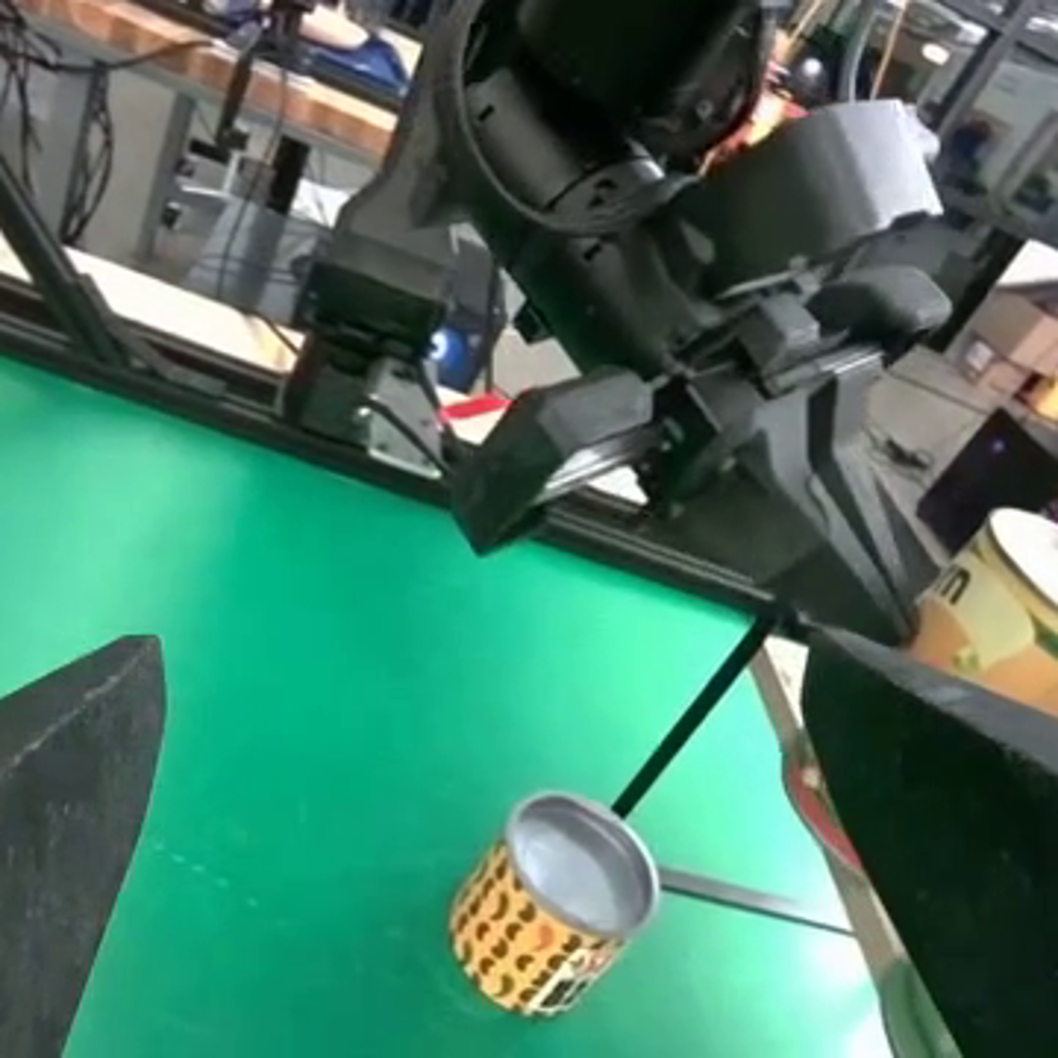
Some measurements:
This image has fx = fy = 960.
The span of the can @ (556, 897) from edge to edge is 5.8 cm.
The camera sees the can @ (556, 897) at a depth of 34.5 cm.
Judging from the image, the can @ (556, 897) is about 8.5 cm long.
